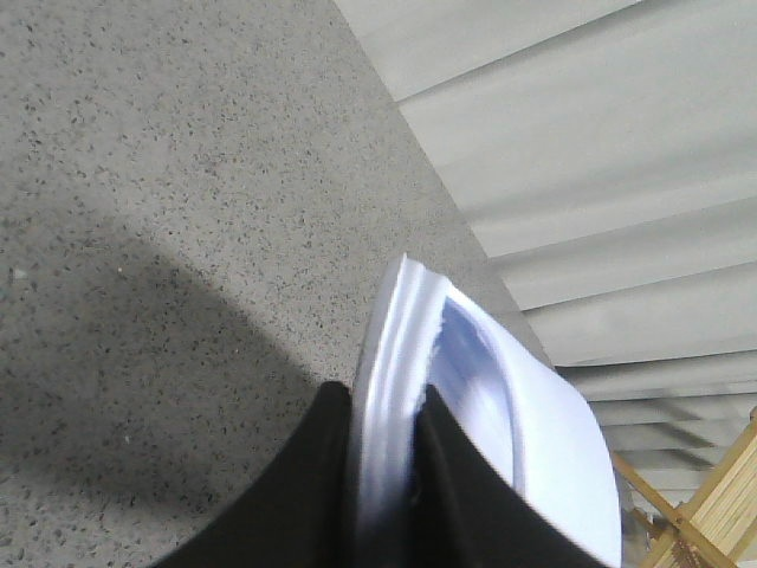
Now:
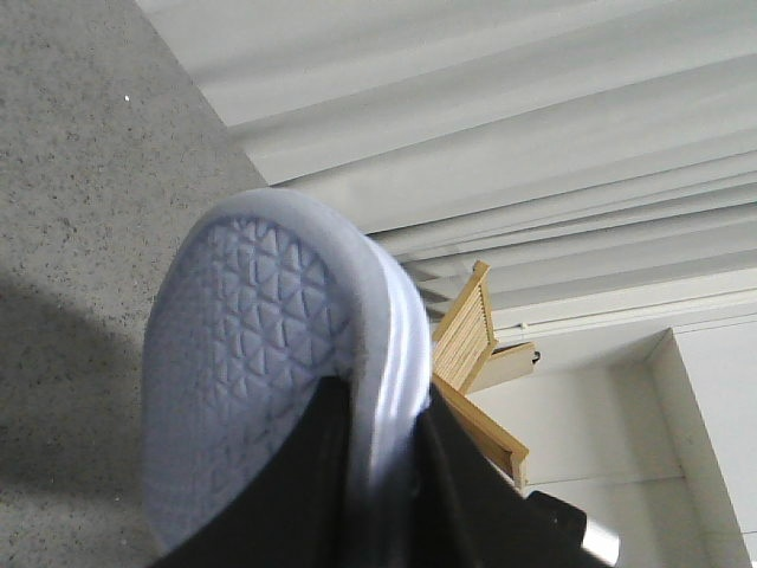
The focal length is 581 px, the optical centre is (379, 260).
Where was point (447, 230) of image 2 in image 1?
[716, 367]
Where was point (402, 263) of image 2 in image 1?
[657, 398]
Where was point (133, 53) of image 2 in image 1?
[426, 204]
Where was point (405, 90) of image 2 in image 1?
[674, 224]
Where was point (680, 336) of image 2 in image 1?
out of view
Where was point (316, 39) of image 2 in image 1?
[583, 181]
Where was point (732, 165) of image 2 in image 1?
out of view
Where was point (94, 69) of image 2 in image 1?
[401, 221]
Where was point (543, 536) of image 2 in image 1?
on the gripper
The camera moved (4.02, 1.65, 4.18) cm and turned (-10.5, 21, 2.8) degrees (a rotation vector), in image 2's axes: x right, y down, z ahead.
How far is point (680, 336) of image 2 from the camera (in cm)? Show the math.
Same point in image 1: out of view, so can't triangulate
Depth ≈ 151.0 cm
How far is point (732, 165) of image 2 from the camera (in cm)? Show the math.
Same point in image 1: out of view, so can't triangulate
Depth ≈ 84.6 cm
